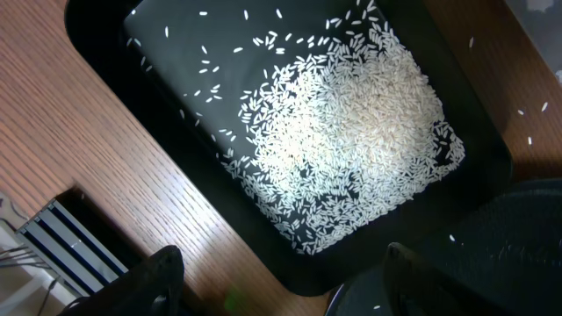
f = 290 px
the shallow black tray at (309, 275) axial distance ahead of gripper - 10.5 centimetres
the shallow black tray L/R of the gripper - Right
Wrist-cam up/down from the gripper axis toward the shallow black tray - Down
